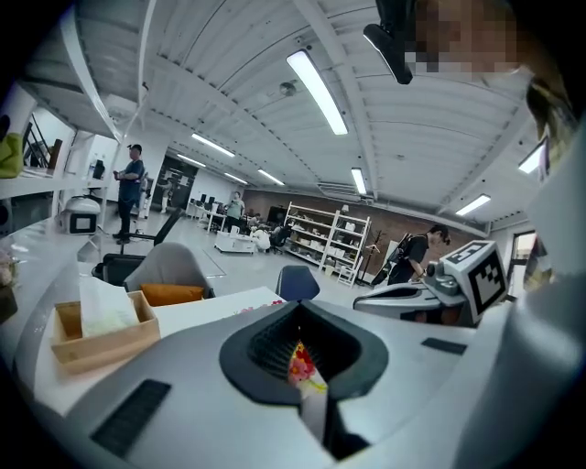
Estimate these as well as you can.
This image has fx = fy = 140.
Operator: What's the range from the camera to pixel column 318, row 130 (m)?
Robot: 2.22 metres.
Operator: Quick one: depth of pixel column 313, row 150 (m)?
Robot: 2.99 metres.
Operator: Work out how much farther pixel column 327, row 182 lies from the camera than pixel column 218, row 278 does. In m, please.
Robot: 2.50 metres.
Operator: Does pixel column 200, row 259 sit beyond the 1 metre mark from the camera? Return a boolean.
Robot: True
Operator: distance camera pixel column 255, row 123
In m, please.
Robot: 2.29 metres.
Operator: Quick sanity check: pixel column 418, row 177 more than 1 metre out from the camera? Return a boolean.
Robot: True
